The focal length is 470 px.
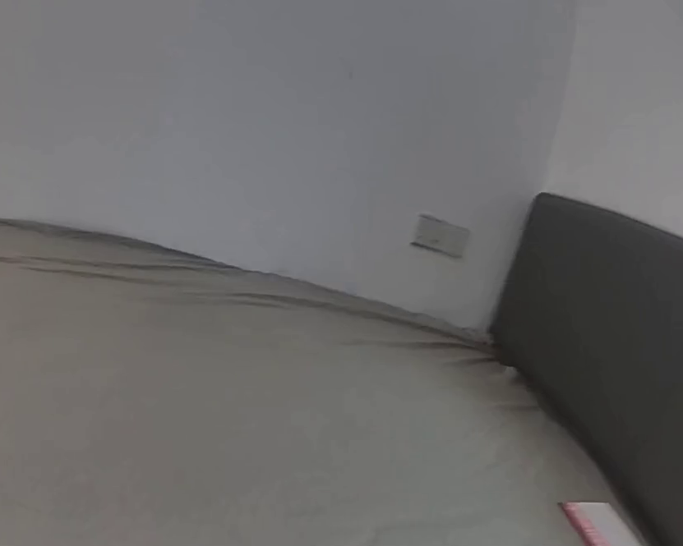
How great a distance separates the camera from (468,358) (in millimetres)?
1264

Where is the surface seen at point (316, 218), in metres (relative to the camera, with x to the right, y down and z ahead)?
(-0.069, -0.158, 1.387)

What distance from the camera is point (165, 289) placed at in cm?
102.3

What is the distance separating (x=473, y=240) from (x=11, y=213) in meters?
1.446

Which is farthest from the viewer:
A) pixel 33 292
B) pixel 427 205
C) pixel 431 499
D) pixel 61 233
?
pixel 427 205

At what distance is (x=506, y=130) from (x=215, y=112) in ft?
2.843

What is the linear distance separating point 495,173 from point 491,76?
0.295 meters

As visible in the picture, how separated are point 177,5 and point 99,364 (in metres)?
1.056

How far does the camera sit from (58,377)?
1.850 feet

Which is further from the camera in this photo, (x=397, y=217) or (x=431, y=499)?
(x=397, y=217)

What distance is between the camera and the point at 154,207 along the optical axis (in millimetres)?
1294

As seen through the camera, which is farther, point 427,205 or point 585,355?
point 427,205

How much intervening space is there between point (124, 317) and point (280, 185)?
66.6 cm

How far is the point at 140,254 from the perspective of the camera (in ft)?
3.951

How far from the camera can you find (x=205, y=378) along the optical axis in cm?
70.5

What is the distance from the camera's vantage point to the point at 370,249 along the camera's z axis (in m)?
1.439

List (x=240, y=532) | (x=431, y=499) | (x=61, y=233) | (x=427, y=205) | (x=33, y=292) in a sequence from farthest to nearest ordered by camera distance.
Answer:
(x=427, y=205) > (x=61, y=233) > (x=33, y=292) > (x=431, y=499) > (x=240, y=532)

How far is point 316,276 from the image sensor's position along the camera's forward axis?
56.33 inches

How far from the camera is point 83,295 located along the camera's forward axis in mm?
863

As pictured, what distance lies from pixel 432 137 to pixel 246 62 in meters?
0.560

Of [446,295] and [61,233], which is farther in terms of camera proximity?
[446,295]

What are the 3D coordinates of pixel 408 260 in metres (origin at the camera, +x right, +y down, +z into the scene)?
(0.206, -0.042, 1.468)

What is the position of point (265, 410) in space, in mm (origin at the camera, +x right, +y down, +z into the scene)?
(-110, 205, 672)
